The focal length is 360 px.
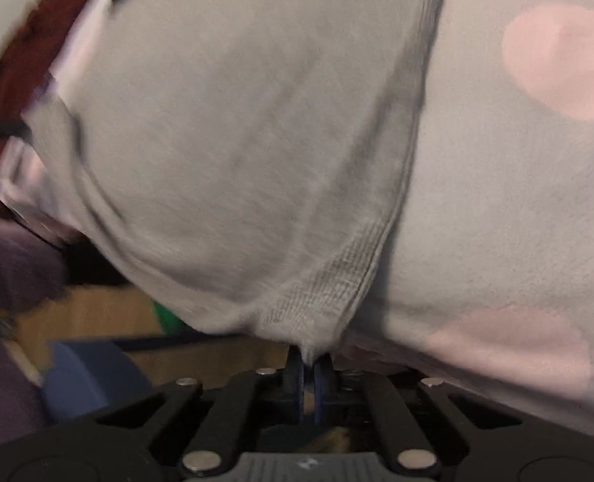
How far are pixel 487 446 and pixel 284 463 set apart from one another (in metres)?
0.037

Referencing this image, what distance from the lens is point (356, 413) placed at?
0.086 meters

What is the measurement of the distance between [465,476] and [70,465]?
68 millimetres

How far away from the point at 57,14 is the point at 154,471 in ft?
2.652

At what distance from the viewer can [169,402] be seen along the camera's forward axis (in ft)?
0.246

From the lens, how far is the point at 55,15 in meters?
0.502

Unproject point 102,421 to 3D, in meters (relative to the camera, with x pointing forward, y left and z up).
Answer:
(0.064, 0.043, -0.038)

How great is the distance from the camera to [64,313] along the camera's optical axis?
4.016ft

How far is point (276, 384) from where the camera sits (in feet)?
0.319

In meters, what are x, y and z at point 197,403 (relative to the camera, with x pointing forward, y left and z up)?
(0.080, 0.024, -0.039)

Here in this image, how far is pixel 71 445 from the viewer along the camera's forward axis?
52 mm

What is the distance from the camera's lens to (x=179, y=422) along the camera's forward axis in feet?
0.230

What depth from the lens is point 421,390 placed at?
8.1 cm

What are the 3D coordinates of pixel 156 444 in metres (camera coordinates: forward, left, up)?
(0.059, 0.028, -0.038)

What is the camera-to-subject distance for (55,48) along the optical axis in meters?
0.504
